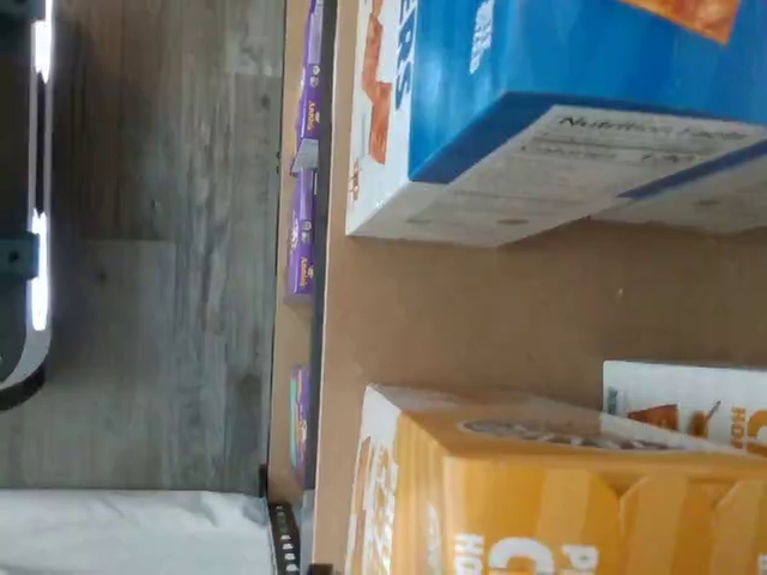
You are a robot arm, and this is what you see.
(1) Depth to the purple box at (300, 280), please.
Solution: The depth is 77.9 centimetres.
